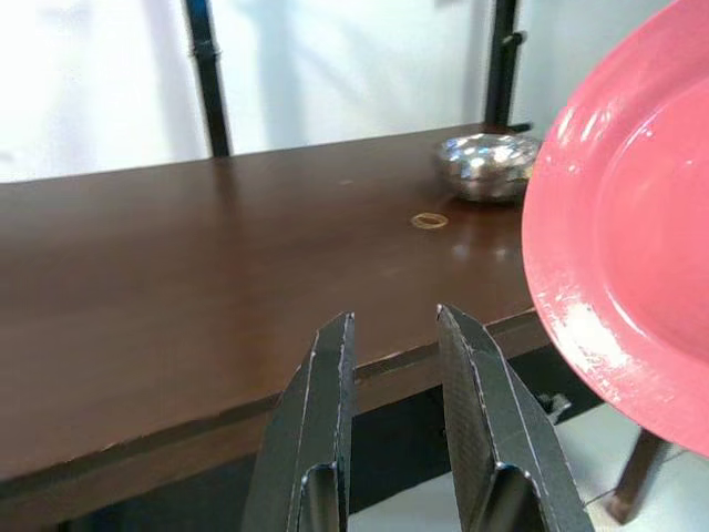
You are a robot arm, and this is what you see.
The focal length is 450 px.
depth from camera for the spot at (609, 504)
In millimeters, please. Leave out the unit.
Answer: 856
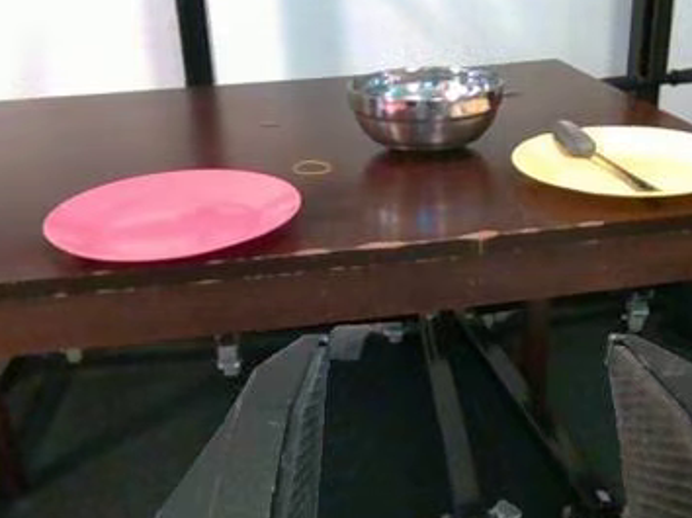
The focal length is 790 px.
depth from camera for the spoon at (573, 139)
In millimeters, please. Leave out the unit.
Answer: 740
